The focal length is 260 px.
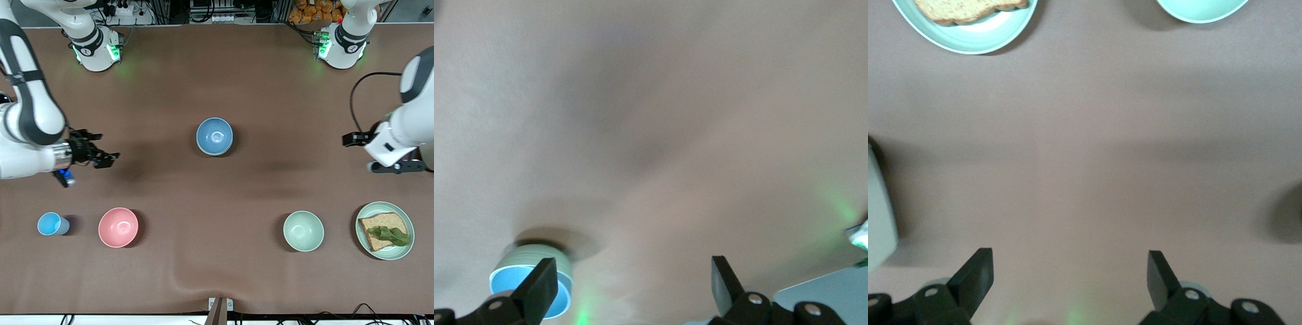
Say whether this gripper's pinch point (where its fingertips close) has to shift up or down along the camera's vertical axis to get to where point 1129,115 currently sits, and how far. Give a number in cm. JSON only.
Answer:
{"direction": "up", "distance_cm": 13.9}

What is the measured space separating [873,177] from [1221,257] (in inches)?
24.84

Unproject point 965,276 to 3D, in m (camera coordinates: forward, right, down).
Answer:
(0.118, -0.055, 0.051)

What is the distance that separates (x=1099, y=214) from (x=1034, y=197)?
0.386ft

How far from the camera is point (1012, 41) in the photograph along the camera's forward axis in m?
0.370

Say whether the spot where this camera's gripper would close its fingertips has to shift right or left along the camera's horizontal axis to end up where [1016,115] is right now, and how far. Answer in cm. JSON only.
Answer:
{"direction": "left", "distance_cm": 10.0}

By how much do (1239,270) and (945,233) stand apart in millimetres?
579

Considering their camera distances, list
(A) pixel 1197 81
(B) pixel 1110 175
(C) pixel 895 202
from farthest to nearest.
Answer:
(C) pixel 895 202 → (B) pixel 1110 175 → (A) pixel 1197 81

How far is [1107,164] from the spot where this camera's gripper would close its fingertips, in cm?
28.2

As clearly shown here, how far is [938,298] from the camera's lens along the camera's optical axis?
101 millimetres

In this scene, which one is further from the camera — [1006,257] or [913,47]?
[1006,257]

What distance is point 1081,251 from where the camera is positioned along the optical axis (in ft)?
1.665

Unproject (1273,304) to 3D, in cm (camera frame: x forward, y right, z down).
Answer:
(54.7, 39.1, 29.3)

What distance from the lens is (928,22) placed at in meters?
0.355

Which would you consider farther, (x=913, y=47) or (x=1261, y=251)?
(x=1261, y=251)

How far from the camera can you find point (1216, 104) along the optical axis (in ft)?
1.292

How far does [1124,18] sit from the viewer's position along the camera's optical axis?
0.354 metres

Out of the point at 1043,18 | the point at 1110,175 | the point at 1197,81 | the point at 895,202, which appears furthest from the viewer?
the point at 895,202

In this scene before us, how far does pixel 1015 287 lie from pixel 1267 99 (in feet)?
1.880

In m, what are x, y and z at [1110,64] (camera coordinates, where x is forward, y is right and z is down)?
(0.377, 0.033, -0.145)

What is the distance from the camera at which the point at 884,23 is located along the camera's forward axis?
365mm

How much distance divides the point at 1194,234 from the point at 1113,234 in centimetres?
14.8

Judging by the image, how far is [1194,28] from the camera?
14.03 inches

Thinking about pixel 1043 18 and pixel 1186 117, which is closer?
pixel 1043 18

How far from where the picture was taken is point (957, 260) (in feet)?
1.728

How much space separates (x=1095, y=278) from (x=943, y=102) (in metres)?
0.427

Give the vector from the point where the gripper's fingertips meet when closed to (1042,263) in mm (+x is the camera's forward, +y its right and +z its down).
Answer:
(359, -80, 134)
